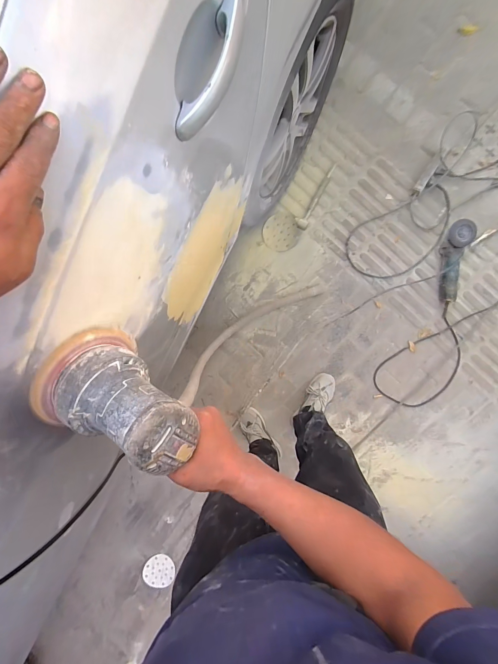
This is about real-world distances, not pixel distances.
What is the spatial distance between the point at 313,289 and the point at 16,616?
1.33m

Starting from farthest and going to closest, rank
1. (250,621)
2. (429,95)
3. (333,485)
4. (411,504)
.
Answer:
(411,504), (429,95), (333,485), (250,621)

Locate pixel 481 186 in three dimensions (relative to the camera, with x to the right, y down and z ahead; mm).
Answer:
(899, -562, 1181)

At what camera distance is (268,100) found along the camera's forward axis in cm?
52.5

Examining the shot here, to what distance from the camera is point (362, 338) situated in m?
1.27

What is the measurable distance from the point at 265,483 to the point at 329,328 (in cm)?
96.2

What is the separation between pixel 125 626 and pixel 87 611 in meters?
0.19

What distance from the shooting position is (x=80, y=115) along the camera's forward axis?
27.2 cm

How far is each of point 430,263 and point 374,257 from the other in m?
0.21

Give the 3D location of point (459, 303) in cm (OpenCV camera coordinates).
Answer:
(85.1, -11.6, 123.7)

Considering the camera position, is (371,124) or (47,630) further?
(47,630)

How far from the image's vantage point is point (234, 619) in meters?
0.27

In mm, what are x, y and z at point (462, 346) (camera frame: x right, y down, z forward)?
(874, 61, 1252)

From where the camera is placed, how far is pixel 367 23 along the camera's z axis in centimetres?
114.6

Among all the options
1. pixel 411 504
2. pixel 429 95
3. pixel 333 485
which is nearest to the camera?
pixel 333 485

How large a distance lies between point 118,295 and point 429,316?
1.25m

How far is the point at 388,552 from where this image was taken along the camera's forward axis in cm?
34.7

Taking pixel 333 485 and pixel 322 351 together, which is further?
pixel 322 351

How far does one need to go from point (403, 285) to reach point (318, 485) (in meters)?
0.87

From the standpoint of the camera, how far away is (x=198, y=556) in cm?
58.9

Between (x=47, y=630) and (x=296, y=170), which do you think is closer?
(x=296, y=170)

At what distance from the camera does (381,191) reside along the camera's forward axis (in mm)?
1200

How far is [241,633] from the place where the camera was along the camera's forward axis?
0.802 feet
